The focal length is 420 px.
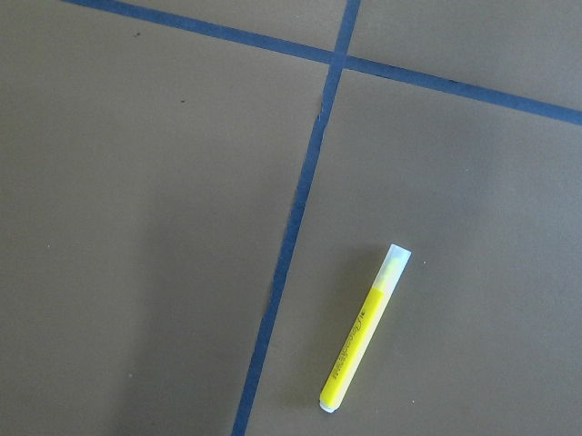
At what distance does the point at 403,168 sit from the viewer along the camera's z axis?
320 mm

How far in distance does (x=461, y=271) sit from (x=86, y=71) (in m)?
0.331

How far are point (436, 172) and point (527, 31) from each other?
0.127 meters

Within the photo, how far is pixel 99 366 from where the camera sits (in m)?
0.331

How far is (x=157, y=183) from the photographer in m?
0.330

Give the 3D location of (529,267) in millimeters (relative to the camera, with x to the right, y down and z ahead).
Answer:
(178, 38, 315)

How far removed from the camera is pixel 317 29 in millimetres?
325

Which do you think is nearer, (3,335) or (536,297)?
(536,297)

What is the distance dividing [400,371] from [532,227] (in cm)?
14.7

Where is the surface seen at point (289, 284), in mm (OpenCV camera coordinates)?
(-2, 53, 324)

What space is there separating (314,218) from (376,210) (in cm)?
4.8

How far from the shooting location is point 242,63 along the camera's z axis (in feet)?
1.075

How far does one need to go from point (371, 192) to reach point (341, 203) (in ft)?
0.080

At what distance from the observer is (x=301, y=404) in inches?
12.70

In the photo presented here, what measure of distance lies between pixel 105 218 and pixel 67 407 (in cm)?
15.3

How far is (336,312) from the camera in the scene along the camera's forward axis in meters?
0.322

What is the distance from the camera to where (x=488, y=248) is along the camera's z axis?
12.46 inches

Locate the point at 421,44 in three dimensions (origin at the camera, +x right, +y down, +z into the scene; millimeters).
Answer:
(99, -132, 321)

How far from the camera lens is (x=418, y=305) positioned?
31.9cm
